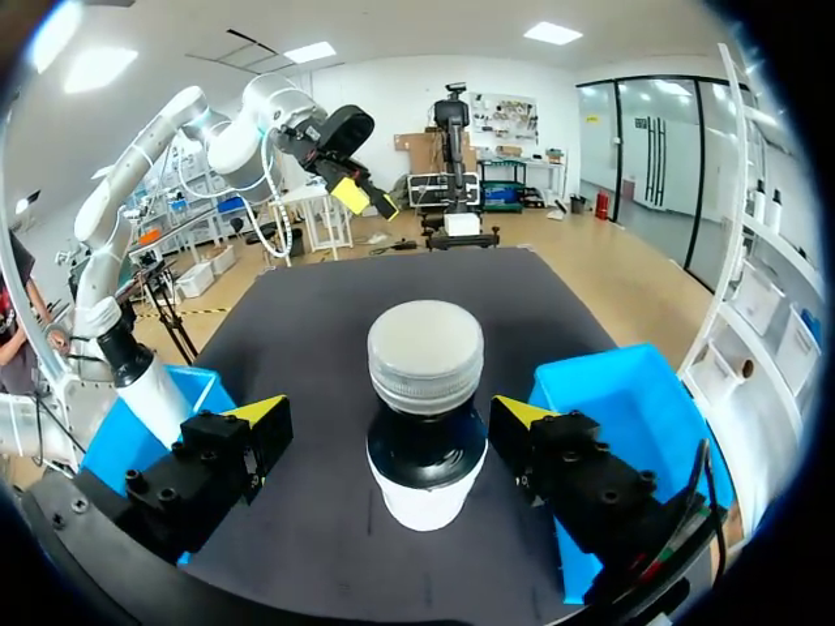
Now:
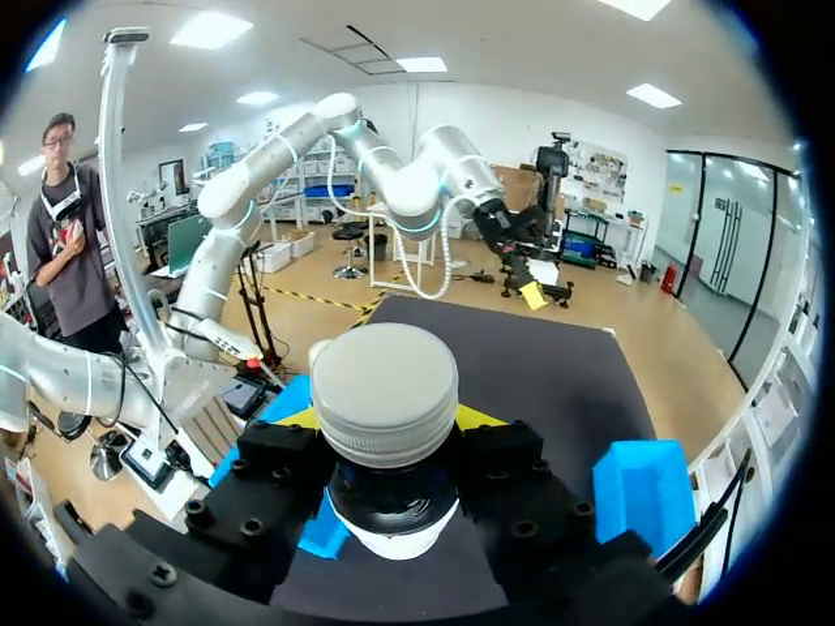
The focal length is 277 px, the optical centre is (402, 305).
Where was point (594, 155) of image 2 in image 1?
[500, 104]
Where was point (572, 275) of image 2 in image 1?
[497, 222]
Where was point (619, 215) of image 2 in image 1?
[536, 156]
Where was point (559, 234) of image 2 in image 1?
[476, 186]
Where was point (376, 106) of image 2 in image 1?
hidden
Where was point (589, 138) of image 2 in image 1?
[492, 89]
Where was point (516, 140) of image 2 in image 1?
[416, 105]
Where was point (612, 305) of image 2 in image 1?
[546, 242]
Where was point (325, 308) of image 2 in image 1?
hidden
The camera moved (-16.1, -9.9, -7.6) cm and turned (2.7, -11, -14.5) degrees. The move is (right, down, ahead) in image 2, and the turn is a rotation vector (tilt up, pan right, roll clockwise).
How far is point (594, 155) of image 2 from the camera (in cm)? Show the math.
Match in image 1: (500, 104)
Lens distortion: too large to triangulate
Depth ≈ 311.6 cm
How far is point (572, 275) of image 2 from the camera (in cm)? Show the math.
Match in image 1: (497, 222)
Lens distortion: too large to triangulate
Depth ≈ 302.8 cm
